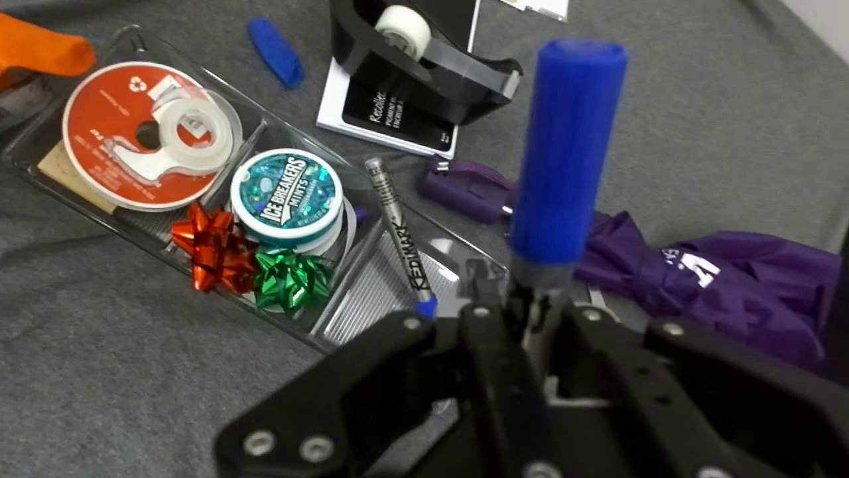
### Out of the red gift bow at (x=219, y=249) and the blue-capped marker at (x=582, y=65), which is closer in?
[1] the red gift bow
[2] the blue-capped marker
[2]

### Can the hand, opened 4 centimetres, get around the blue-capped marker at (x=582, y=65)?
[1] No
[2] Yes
[2]

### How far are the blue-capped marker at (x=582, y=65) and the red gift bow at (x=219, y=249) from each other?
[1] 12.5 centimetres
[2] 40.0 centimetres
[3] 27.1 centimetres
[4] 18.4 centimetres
[3]

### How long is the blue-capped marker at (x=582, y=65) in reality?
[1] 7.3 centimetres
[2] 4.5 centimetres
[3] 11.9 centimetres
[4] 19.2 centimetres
[1]

